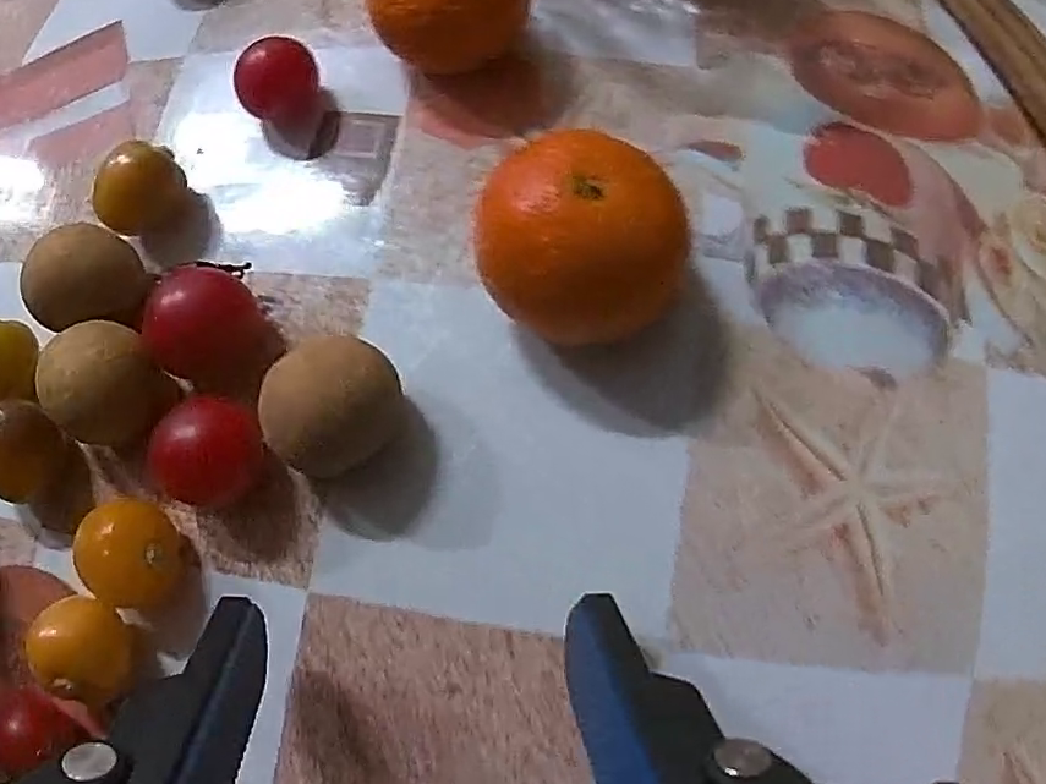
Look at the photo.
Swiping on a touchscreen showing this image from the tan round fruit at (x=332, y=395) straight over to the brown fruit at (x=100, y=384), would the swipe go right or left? left
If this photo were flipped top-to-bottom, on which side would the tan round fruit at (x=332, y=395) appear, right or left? left
